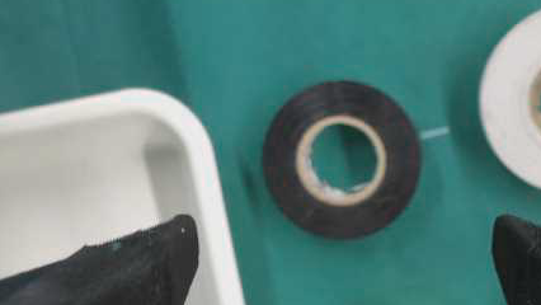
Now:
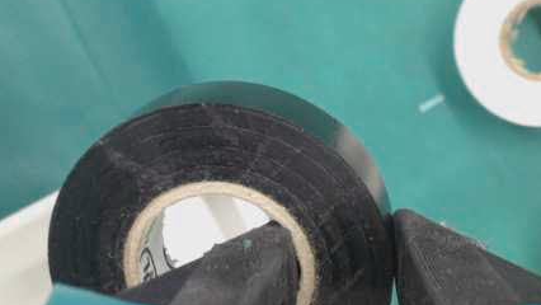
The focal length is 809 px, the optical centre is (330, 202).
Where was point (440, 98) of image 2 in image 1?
[445, 130]
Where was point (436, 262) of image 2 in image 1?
on the gripper
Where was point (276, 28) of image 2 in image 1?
[286, 6]
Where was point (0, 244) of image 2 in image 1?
out of view
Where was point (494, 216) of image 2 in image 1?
[470, 271]
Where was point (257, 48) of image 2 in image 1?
[259, 22]
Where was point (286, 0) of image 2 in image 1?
out of view
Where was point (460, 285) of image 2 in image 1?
on the gripper
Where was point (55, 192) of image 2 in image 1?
out of view
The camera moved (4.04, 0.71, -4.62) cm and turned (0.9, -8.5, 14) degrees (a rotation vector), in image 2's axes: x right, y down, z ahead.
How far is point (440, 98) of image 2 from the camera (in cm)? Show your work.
In image 1: (445, 130)
Lens distortion: small
Without the rotation = (445, 130) rotated by (-0.9, 8.5, -14) degrees = (549, 99)
Parallax in x = 549 - 440 = 109 px
Pixels from centre = 549 - 330 = 219 px
Depth = (focal length * move right - pixels from centre * move ahead) / parallax = (809 * 4.04 - 219 * (-4.62)) / 109 = (3268.36 - (-1011.78)) / 109 = 4280.14 / 109 = 39.3 cm
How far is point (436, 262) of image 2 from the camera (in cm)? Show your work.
In image 1: it moves with the camera, so can't triangulate
Estimated depth ~ 11.7 cm
